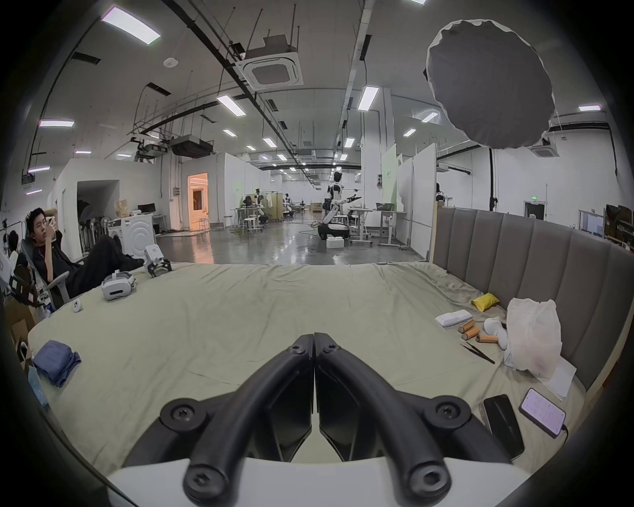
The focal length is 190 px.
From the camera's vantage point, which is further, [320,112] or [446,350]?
[320,112]

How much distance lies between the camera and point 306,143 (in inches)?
275.86

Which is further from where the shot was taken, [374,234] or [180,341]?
[374,234]

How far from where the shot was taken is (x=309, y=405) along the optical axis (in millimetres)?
77

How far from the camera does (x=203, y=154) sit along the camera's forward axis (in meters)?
5.79

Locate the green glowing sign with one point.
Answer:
(535, 198)

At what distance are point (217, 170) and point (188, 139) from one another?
1698 mm

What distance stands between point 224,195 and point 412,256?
6.45m

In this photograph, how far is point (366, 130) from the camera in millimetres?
5147

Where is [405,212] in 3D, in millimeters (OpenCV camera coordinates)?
(1767, -837, 3431)

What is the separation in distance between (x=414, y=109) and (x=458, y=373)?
25.692 ft

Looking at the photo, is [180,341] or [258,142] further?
[258,142]

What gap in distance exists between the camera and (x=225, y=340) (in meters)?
0.43

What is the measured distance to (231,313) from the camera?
55.7 centimetres

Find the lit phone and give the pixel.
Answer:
[543,412]

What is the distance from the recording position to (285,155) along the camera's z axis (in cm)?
694.6

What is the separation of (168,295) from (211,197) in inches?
277.70

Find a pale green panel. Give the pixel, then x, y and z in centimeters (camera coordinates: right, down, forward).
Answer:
[389, 178], at (158.8, -166.8, 374.2)

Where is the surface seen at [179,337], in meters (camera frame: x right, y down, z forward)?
(-0.385, 0.235, 0.400)

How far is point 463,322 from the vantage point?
1.497 ft
